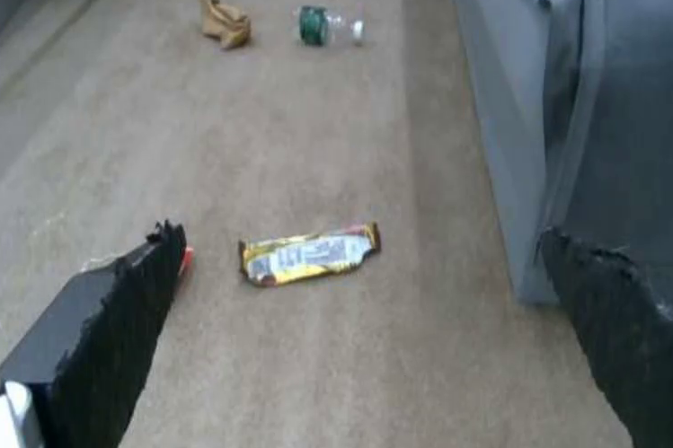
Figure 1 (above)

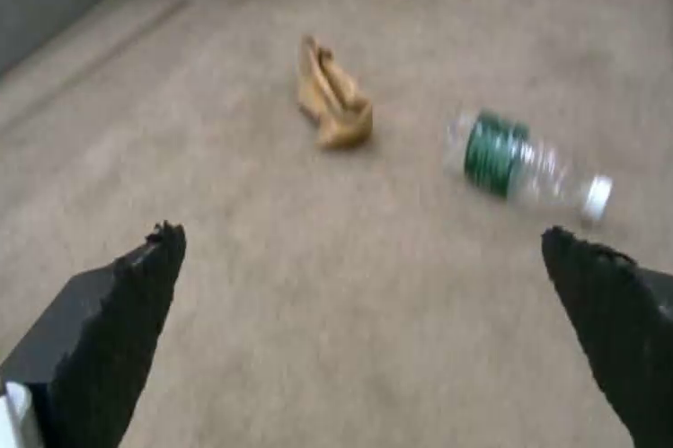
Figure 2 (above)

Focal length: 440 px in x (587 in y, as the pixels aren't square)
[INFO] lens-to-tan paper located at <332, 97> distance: 23 in
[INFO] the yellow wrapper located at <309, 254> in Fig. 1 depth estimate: 25 in
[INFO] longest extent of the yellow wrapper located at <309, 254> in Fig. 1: 8 in
